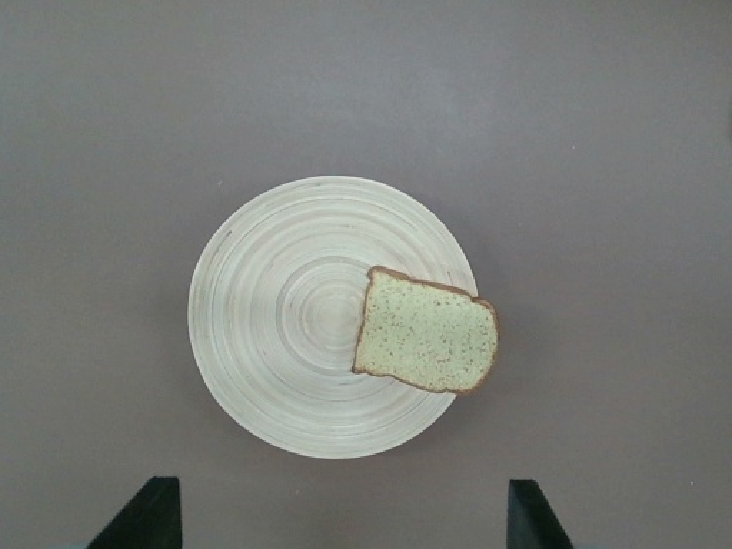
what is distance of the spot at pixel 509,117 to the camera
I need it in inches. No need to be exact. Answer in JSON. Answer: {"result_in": 22}
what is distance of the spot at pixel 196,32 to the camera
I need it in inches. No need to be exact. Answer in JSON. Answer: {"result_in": 22}
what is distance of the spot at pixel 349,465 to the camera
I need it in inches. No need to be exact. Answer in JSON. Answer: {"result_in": 25}
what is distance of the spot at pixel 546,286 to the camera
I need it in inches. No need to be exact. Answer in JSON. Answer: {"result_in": 23}
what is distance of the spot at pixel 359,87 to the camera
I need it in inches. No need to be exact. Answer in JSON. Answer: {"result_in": 22}
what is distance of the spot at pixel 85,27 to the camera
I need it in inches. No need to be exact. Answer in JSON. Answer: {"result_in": 22}
